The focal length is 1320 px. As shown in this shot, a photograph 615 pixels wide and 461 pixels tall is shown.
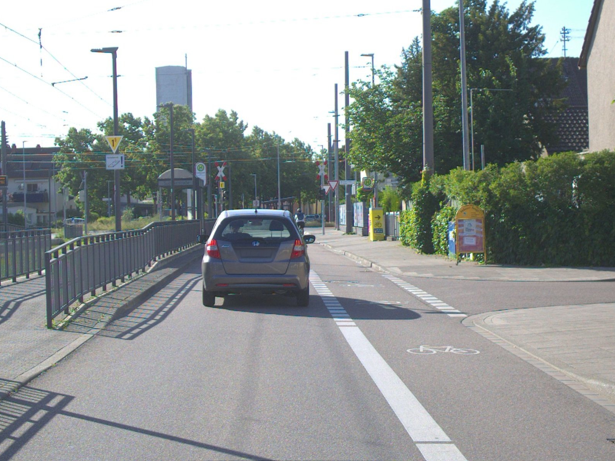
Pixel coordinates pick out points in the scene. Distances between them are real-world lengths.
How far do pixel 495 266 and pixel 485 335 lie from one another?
1533 centimetres

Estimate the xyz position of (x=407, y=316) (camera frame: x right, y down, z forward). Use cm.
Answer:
(144, 123, 1898)

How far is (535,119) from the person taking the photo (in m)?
48.3

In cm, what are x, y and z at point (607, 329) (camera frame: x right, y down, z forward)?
(361, 118, 1599)

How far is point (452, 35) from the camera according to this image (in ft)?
161

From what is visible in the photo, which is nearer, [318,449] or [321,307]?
[318,449]

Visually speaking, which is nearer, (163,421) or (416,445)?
(416,445)

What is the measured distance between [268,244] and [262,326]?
248 cm

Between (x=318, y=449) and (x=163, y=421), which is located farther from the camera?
(x=163, y=421)

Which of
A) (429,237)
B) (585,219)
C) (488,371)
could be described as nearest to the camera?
(488,371)

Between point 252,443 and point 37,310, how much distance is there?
10.3 metres

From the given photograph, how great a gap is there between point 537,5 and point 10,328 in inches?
1451

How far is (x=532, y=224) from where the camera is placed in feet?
104

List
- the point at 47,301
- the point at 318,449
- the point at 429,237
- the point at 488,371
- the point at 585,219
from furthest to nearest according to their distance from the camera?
the point at 429,237 → the point at 585,219 → the point at 47,301 → the point at 488,371 → the point at 318,449

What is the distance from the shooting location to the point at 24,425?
9316 mm

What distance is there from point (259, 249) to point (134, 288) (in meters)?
4.40

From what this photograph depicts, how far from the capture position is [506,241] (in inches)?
1281

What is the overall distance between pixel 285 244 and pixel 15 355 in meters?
6.47

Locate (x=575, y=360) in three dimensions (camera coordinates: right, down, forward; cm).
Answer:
(269, 130, 1329)

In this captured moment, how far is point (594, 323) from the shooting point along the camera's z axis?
16850mm

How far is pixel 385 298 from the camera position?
22.5 meters

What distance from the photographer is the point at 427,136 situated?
4770 centimetres

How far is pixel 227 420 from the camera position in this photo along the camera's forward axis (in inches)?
379
